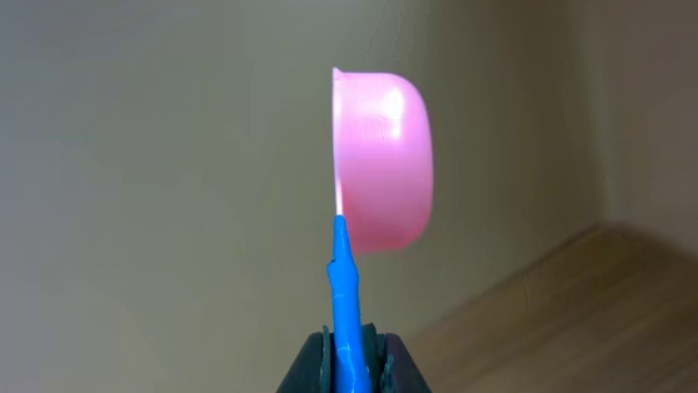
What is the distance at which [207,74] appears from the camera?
468 mm

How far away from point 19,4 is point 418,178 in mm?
474

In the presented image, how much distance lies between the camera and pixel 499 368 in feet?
1.816

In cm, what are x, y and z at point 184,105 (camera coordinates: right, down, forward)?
(-18.9, -10.4, 47.1)

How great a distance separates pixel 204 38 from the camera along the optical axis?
458 millimetres

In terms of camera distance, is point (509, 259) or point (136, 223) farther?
point (509, 259)

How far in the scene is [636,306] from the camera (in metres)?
0.546

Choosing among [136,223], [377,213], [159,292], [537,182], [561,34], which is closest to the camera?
[377,213]

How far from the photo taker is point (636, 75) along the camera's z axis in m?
0.535

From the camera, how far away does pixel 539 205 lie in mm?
663

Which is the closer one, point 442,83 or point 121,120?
point 121,120

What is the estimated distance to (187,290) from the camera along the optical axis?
535 millimetres

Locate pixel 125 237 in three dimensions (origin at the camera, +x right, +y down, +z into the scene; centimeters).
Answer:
(-27.1, 5.0, 49.4)

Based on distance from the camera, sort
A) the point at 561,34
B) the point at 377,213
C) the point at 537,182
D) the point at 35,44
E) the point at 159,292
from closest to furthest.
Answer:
1. the point at 377,213
2. the point at 35,44
3. the point at 159,292
4. the point at 561,34
5. the point at 537,182

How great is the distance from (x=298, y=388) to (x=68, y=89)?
49.0 centimetres

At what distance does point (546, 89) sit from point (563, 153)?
0.112 meters

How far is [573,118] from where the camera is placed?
632 mm

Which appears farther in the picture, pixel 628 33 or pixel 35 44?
pixel 628 33

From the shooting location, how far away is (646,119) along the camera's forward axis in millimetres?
550

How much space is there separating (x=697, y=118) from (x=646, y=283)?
23.8cm

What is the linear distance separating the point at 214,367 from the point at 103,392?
144 mm

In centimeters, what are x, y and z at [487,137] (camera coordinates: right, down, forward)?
(20.5, -8.8, 59.9)

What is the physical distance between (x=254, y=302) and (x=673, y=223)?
625 mm
